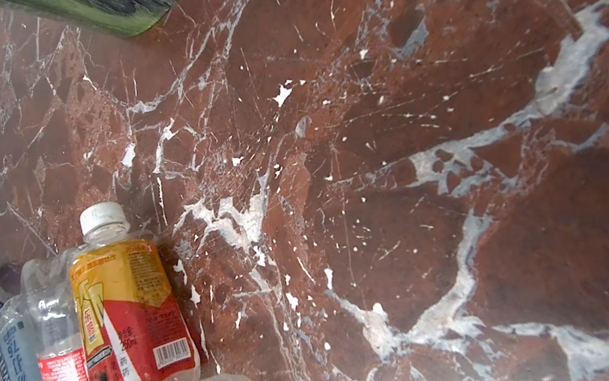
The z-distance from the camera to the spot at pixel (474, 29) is 173 millimeters.
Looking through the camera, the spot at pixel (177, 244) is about 278 millimeters away.
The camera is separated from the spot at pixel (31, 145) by 412 millimeters.
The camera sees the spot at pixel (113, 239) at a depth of 263 millimeters.
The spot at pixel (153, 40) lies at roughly 293 millimeters from the camera.
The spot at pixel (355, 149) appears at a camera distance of 203 millimeters.
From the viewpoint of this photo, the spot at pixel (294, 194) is 223 millimeters away.
